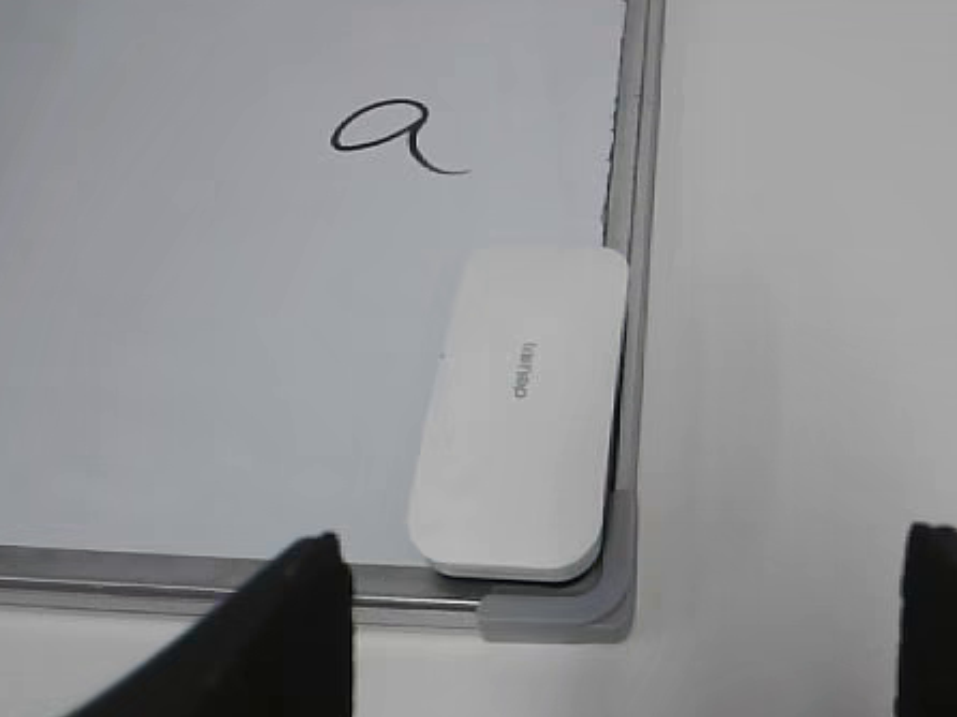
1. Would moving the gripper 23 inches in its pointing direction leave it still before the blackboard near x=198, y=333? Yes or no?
No
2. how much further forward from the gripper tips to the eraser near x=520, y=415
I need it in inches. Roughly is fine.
8 inches
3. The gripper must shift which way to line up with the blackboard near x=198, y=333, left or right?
Left
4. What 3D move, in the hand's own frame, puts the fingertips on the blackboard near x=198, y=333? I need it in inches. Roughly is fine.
Left 6 inches, down 3 inches, forward 11 inches
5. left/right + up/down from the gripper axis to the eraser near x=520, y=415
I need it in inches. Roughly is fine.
Left 1 inch, down 3 inches
